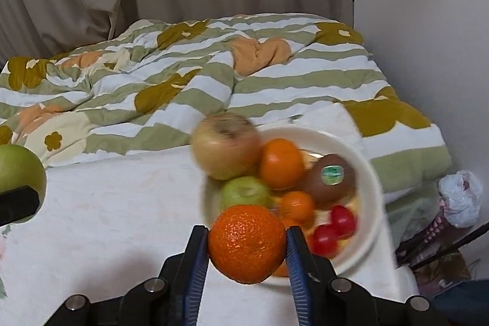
the yellowish apple at (x=227, y=149) width across (meters)	0.070
the green-striped floral quilt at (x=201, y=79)–the bag at (x=460, y=197) distance (meters)	0.787
distance from the white bowl at (x=369, y=219) to the small green apple at (x=245, y=192) (meters)	0.133
est. distance the kiwi at (x=332, y=177) to the yellowish apple at (x=227, y=149) (meters)	0.111
